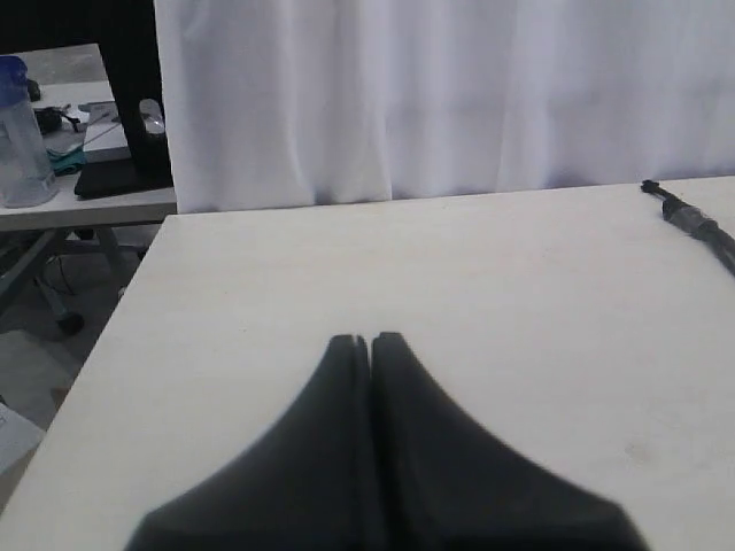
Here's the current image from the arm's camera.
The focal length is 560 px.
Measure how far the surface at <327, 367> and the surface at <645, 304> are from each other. Straight line: 46.8 cm.
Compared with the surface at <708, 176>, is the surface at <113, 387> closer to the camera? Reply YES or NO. YES
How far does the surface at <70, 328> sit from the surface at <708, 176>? They're about 183.2 cm apart.
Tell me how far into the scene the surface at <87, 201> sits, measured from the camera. About 76.2 cm from the camera.
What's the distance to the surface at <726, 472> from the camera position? 34.6 cm or so.
